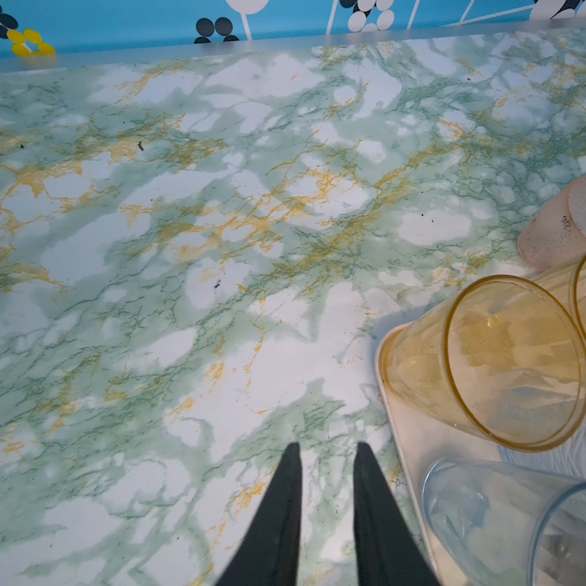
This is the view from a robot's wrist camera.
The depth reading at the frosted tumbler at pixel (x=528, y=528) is 6.0 in.
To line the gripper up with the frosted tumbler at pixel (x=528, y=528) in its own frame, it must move 3.2 in down.
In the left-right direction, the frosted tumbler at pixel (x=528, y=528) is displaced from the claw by 3.7 in right.
